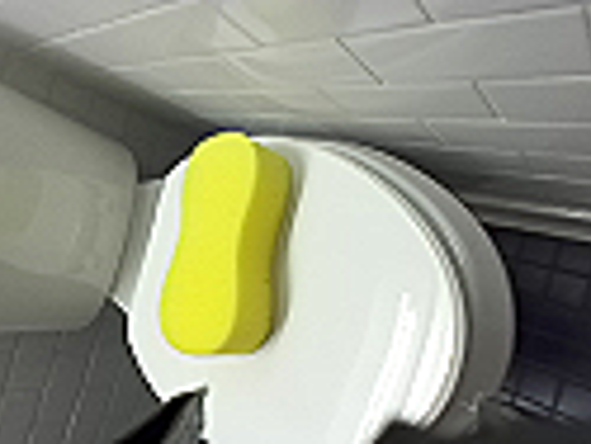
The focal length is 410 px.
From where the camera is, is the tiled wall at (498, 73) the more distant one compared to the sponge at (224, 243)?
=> no
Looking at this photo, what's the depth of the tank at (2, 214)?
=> approximately 21.4 inches
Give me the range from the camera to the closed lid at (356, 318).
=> approximately 14.9 inches
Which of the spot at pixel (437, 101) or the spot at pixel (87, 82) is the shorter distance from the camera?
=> the spot at pixel (437, 101)
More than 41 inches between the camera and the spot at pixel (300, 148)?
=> no
